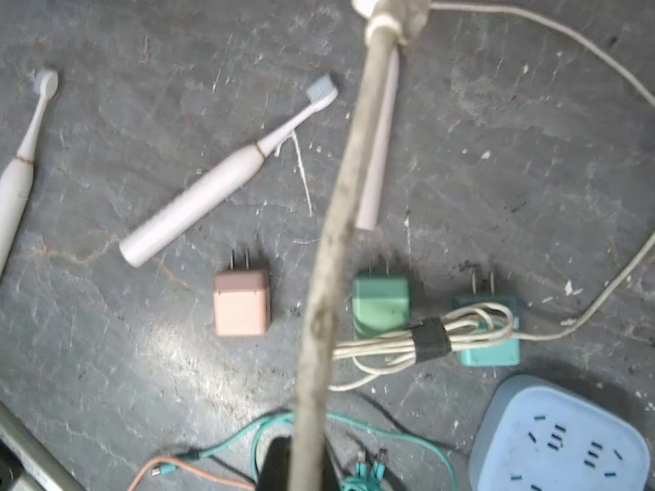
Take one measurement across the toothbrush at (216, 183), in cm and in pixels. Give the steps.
Real span ~ 20.8 cm
Edge pixels: (125, 259), (335, 86)
Span in pixels = sqrt((335 - 125)**2 + (259 - 86)**2) = 272 px
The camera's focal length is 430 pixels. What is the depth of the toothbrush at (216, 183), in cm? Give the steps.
Distance from the camera = focal length * real span / span in pixels = 430 * 20.8 / 272 = 32.9 cm
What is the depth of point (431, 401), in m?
0.33
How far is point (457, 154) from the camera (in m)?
0.34
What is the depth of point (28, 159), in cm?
36.8
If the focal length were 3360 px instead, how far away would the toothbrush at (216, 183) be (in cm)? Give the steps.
Distance from the camera = focal length * real span / span in pixels = 3360 * 20.8 / 272 = 256.9 cm
